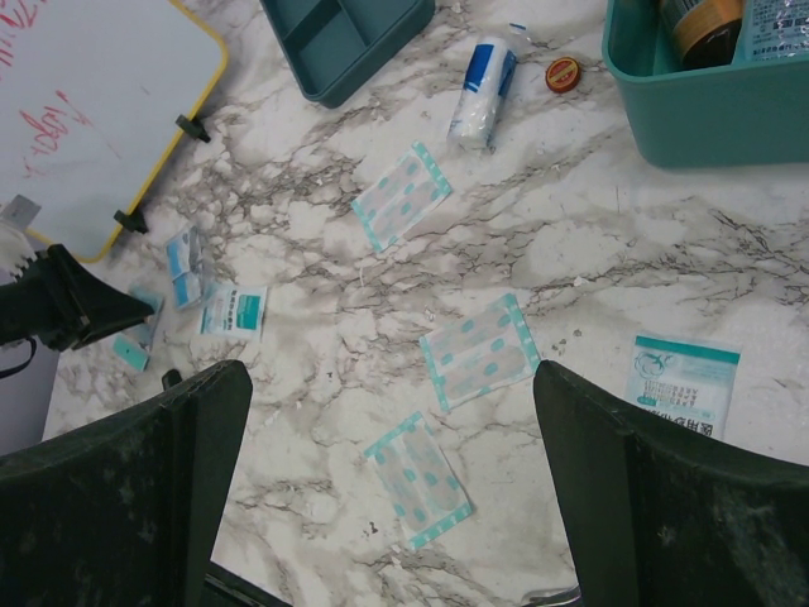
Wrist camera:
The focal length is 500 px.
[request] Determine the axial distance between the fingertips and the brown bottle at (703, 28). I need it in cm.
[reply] About 23.8 centimetres.
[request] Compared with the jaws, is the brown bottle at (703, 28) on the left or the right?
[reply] Right.
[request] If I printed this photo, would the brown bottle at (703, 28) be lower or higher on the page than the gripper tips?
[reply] Higher.
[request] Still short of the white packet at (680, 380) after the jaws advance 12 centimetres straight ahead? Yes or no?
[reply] No.
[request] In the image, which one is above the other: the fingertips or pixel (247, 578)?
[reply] The fingertips.
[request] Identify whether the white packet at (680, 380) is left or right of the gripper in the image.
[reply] Right.
